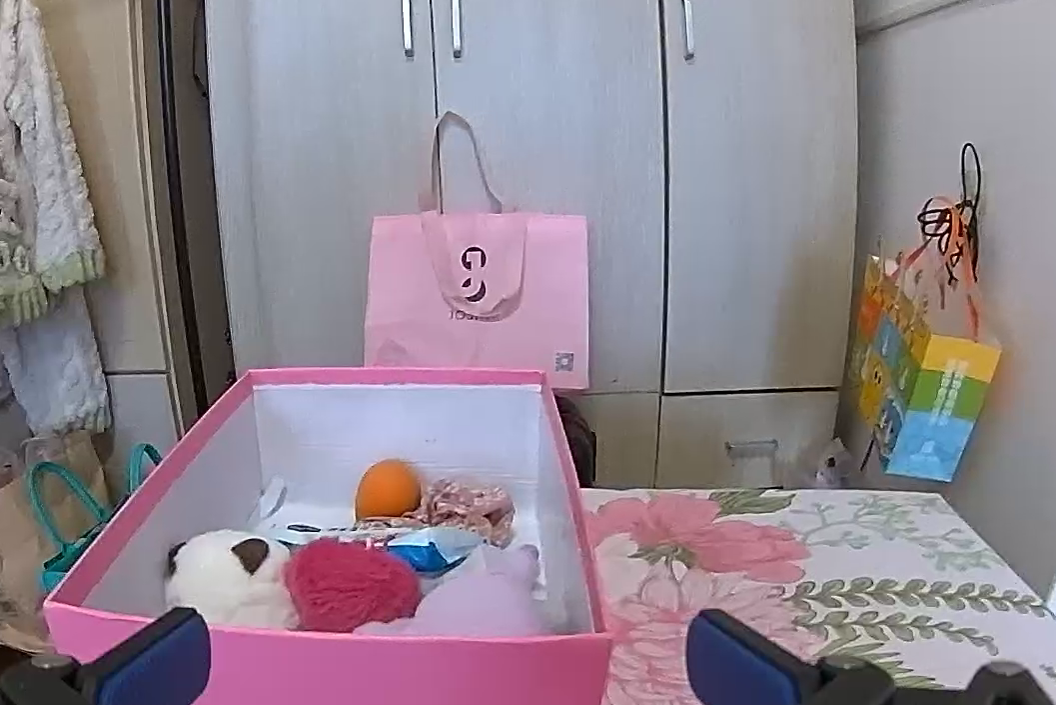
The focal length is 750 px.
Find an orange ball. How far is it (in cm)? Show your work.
Position in the image: (388, 487)
Edges: (354, 491), (422, 486)
Apparent size = √((422 - 354)² + (491 - 486)²) = 68 px
True size ≈ 4.5 cm
Depth = focal length · true size / apparent size = 750 · 4.5 / 68 = 49.6 cm
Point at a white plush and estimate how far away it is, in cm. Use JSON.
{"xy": [223, 570], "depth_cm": 34.4}
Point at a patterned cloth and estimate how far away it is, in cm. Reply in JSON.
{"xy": [473, 505], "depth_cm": 47.0}
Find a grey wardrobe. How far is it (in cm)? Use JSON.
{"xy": [532, 75], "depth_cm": 101.0}
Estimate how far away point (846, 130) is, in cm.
101.3
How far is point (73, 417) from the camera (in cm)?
125.7
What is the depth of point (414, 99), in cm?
102.9
